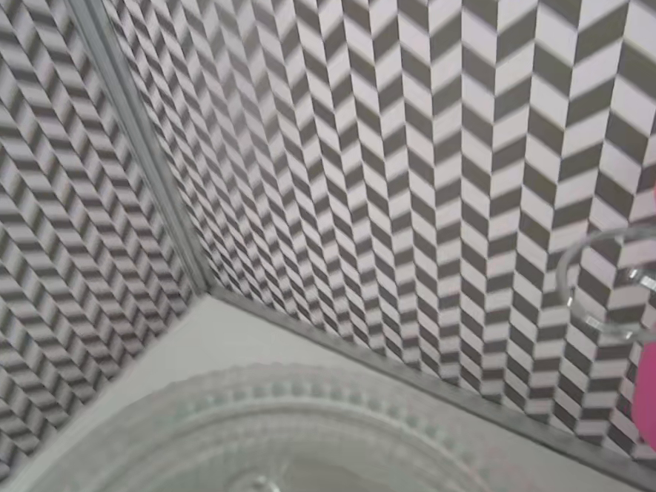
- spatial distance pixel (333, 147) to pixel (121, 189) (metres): 0.360
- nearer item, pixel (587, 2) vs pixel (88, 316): pixel (587, 2)
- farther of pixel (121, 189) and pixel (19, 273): pixel (121, 189)
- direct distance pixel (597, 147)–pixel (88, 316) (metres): 0.622
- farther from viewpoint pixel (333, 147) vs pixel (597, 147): pixel (333, 147)
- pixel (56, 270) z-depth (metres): 0.618
